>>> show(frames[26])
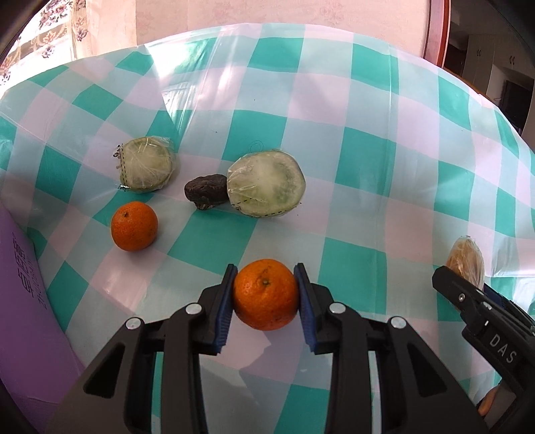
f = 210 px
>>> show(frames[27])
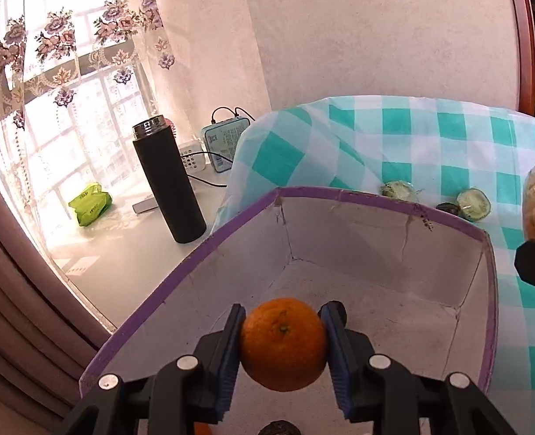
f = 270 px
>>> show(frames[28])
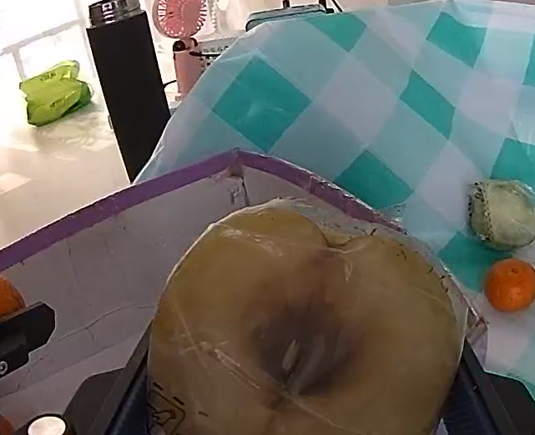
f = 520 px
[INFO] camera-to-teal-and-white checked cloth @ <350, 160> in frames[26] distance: 17.5 centimeters
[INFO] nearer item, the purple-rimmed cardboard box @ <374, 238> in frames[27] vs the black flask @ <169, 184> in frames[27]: the purple-rimmed cardboard box
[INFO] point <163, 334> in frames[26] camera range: 6.5 centimeters
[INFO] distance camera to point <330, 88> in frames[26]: 16.9 centimeters
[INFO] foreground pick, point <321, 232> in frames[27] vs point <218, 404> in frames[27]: point <218, 404> in frames[27]
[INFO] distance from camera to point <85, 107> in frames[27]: 71.7 centimeters
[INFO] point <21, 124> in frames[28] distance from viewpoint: 90.9 centimeters
